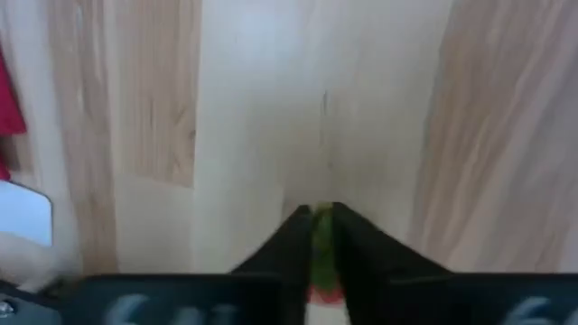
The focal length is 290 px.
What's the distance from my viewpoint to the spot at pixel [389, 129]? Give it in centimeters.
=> 11.5 cm
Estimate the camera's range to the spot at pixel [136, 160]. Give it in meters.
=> 0.143 m
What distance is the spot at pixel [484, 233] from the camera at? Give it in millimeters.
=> 121 mm
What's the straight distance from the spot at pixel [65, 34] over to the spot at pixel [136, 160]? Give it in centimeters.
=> 6.3 cm
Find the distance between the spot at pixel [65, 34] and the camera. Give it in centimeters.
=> 12.9 cm
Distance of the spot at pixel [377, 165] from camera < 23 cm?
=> yes
